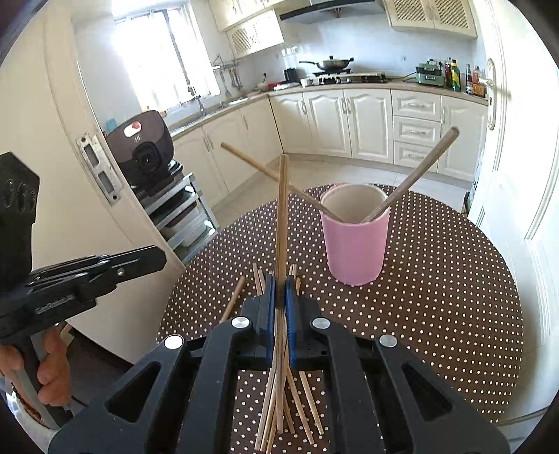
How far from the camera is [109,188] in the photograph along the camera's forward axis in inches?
11.47

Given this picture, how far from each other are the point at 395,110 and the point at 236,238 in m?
1.62

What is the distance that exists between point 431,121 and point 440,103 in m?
0.17

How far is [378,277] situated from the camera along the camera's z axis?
265 millimetres

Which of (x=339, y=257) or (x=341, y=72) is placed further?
(x=341, y=72)

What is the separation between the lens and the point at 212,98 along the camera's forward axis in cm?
199.5

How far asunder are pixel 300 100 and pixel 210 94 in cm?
105.6

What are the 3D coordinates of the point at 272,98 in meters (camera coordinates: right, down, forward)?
(-0.057, -1.307, 1.892)

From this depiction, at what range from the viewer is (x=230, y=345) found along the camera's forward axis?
0.07 m

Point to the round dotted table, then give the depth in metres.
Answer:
[437,297], 0.212 metres

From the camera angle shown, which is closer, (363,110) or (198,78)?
(363,110)

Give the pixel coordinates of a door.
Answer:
[70,175]

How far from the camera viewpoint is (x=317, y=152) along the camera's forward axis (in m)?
2.06

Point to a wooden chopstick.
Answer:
[282, 210]

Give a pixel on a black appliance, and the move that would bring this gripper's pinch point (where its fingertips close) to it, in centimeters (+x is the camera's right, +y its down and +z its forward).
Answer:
(143, 147), offset (-50.7, -34.5, 53.0)

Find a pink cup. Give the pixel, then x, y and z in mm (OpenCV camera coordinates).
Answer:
(355, 244), at (81, 17, 218)

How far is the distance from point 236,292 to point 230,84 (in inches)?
101.74

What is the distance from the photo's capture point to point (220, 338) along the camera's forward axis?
0.224 feet

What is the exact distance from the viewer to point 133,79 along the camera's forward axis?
52.61 inches

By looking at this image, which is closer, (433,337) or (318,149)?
(433,337)

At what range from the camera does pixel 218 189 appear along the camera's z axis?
5.725ft

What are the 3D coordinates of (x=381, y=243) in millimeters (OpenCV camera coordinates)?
(116, 17, 224)
